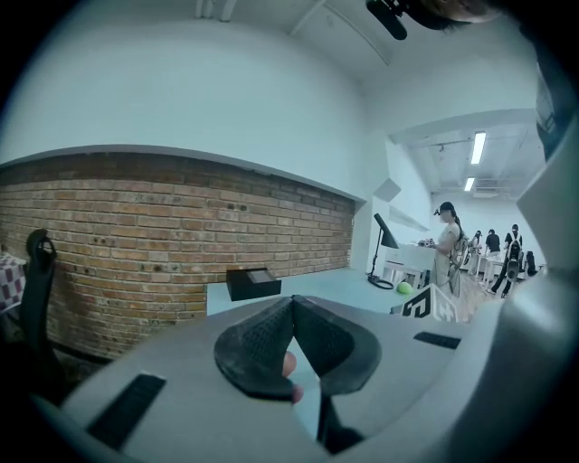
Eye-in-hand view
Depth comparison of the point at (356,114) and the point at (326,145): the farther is the point at (356,114).
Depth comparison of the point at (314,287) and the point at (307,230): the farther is the point at (307,230).
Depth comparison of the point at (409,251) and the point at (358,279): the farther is the point at (409,251).
